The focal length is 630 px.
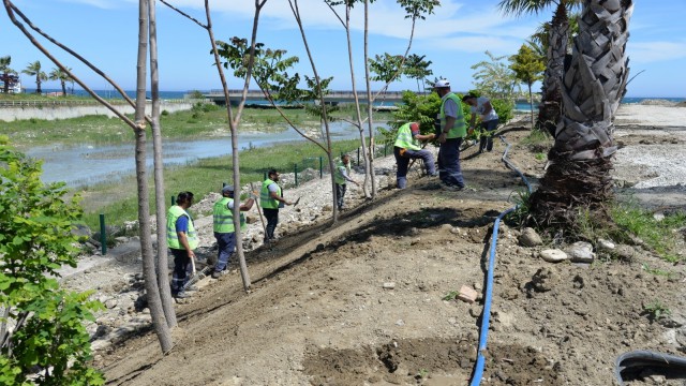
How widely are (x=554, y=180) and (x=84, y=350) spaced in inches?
179

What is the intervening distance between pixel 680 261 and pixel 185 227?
19.4 feet

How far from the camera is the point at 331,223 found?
440 inches

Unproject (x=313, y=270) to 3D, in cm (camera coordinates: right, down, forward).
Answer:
(-31, 82, 664)

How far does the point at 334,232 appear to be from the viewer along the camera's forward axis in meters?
9.23

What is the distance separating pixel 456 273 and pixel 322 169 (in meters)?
16.7

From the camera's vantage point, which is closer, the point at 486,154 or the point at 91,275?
the point at 91,275

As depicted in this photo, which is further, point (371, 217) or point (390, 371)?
point (371, 217)

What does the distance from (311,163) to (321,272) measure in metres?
19.4

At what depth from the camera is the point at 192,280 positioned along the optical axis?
379 inches

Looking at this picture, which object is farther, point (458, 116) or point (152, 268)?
point (458, 116)

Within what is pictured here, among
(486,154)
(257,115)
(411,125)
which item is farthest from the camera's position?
(257,115)

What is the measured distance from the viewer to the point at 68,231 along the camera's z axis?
169 inches

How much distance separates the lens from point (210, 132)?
52.9 m

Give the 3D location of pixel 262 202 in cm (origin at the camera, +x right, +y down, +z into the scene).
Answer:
(-143, 16, 1114)

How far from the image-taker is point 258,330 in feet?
17.0

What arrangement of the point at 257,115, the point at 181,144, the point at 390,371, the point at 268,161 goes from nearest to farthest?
the point at 390,371, the point at 268,161, the point at 181,144, the point at 257,115

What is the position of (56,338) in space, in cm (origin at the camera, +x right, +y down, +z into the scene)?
(-188, 95, 414)

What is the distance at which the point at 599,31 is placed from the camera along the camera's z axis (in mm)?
6176

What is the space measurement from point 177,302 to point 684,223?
653 centimetres

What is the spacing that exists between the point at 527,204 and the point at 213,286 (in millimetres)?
4965

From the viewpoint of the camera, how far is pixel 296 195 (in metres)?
18.1

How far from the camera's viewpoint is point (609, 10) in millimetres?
6184
